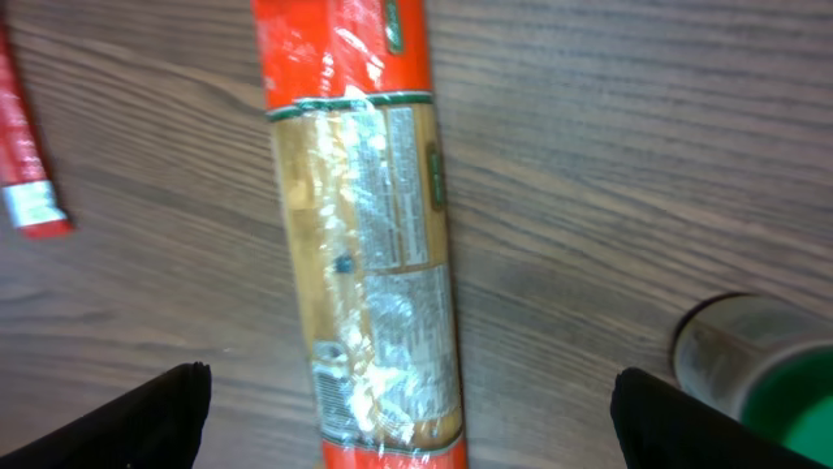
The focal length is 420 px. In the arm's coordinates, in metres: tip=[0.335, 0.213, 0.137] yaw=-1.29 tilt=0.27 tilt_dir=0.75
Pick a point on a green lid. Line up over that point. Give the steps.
Green lid: pixel (788, 409)
Going straight down, the gripper lands at: (443, 257)
Offset right in the picture ≈ 0.126 m
Offset up in the picture ≈ -0.036 m
Picture right, in the arm's axes = (cos(yaw), sin(yaw)) = (cos(-1.29), sin(-1.29)) = (0.277, -0.961)
Picture up, in the arm's axes = (-sin(yaw), cos(yaw)) = (0.961, 0.277)
Move = offset right * picture right + offset up * picture up = 0.126 * (0.277, -0.961) + (-0.036) * (0.961, 0.277) = (0.000, -0.131) m
Goal = tip + move = (0.335, 0.213) + (0.000, -0.131) = (0.335, 0.082) m
Length of the move = sqrt(0.000^2 + (-0.131)^2) = 0.131 m
Already lined up (within 0.02 m)? 0.131 >= 0.02, so no
